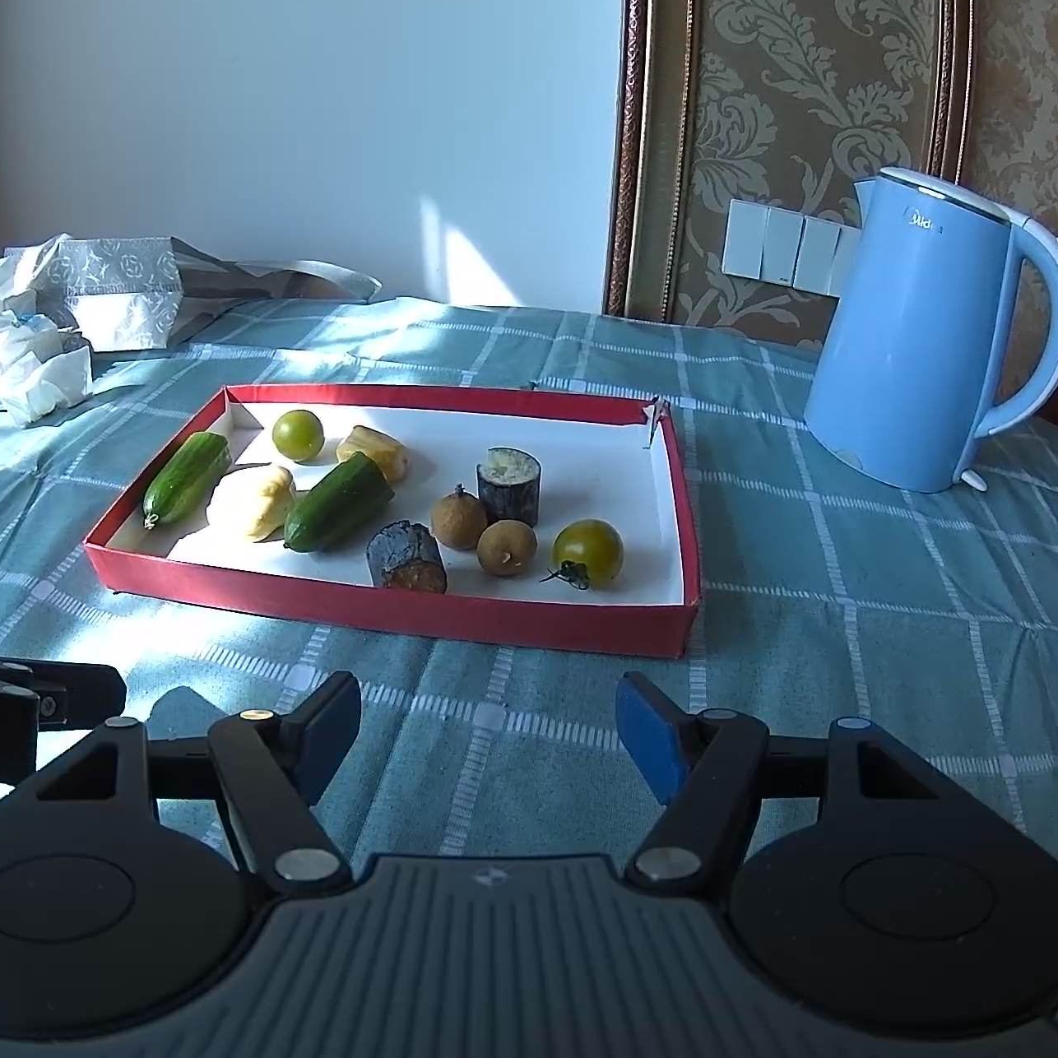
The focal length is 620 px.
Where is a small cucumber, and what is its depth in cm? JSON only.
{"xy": [350, 495], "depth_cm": 32.2}
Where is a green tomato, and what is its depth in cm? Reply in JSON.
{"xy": [299, 435], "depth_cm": 37.9}
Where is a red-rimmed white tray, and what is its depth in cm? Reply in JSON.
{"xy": [597, 454], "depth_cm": 39.9}
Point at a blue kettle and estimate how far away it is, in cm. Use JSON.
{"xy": [907, 373], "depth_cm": 36.1}
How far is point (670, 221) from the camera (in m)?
0.59
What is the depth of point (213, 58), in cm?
60.7
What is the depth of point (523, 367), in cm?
51.6
